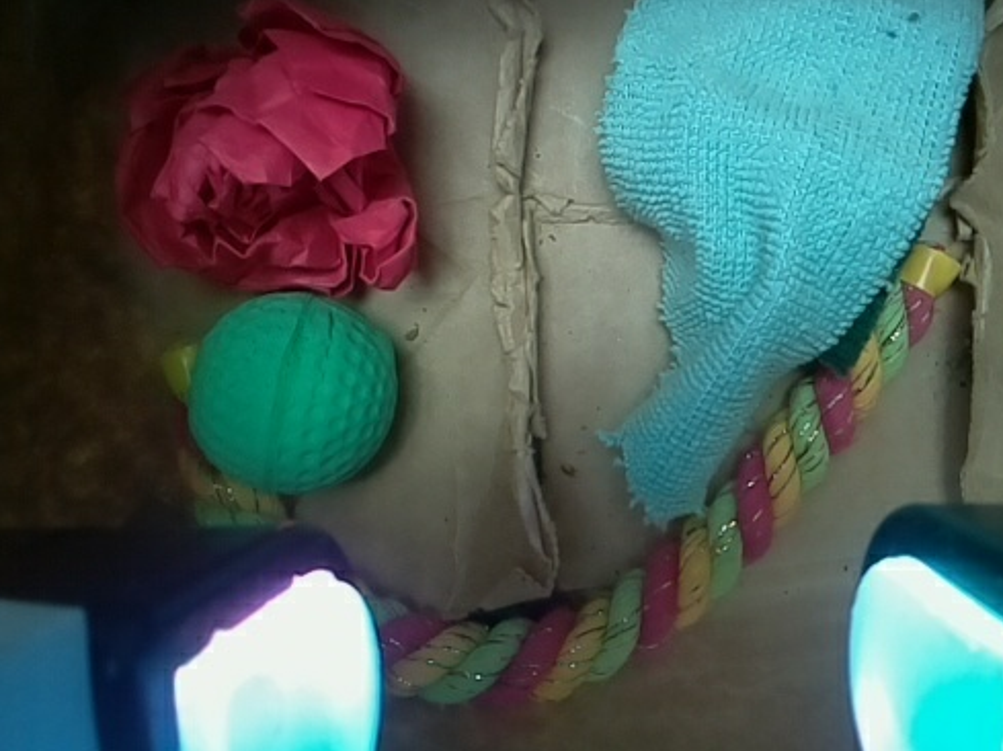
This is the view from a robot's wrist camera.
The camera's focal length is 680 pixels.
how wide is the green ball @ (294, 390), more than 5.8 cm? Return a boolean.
false
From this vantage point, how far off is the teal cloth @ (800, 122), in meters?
approx. 0.123 m
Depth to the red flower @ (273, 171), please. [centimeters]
approx. 10.9 cm
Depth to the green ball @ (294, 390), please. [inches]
approx. 5.1 in
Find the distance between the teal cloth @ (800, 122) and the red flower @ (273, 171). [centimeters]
approx. 9.2 cm
